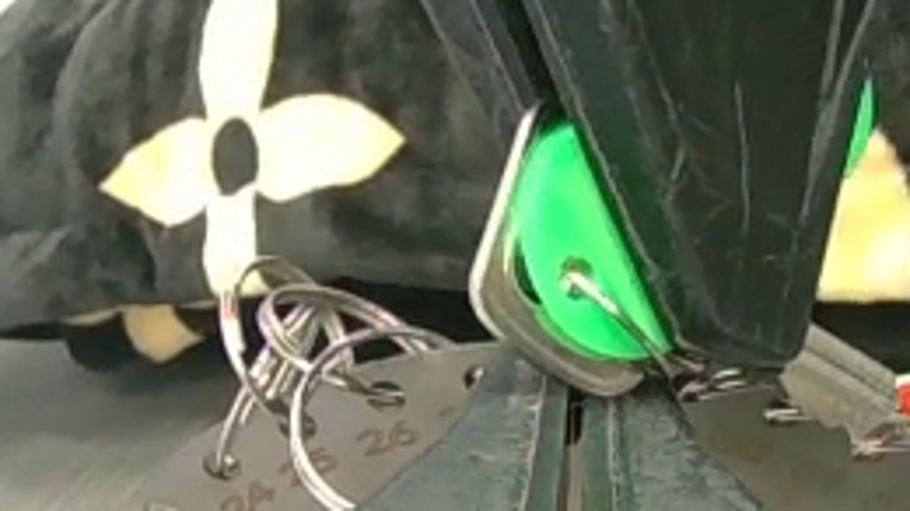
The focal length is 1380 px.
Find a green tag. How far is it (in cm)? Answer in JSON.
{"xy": [561, 218], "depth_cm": 11.8}
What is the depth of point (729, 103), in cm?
11.5
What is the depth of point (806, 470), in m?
0.15
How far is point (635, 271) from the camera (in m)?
0.12
